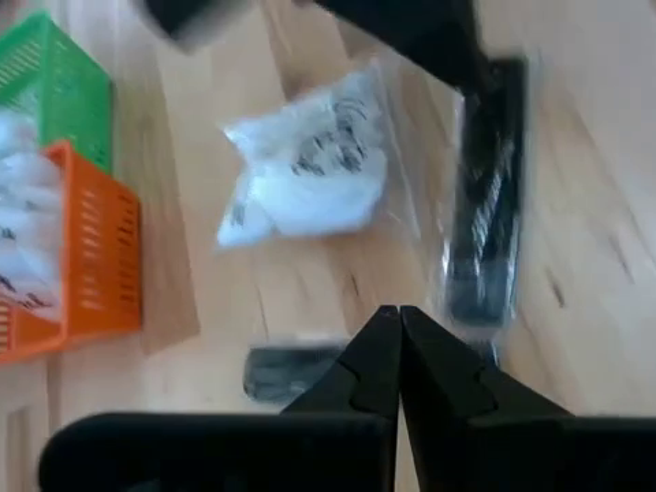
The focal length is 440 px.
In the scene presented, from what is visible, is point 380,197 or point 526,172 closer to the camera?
point 526,172

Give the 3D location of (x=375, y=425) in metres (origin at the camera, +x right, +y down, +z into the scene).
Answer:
(0.004, 0.014, 0.035)

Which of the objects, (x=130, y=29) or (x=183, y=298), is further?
(x=130, y=29)

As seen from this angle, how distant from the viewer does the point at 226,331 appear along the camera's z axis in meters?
0.247

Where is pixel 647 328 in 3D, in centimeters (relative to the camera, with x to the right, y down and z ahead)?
(11.9, 3.1, 15.7)

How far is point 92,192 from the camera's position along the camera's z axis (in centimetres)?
26.1

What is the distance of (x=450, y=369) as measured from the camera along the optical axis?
0.232 ft

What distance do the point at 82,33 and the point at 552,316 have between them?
417mm

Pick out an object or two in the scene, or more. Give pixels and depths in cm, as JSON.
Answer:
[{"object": "tubes", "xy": [487, 205], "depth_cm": 19.5}]

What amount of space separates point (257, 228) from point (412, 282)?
80 millimetres

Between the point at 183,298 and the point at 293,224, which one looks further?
the point at 183,298

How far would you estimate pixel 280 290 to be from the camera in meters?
0.237

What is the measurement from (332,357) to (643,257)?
0.139 meters

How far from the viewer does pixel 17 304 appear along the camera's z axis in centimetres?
26.3

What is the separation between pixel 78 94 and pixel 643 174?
0.334 meters

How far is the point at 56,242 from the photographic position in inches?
9.35

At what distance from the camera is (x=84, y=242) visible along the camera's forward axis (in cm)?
24.6

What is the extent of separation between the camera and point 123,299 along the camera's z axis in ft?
0.869
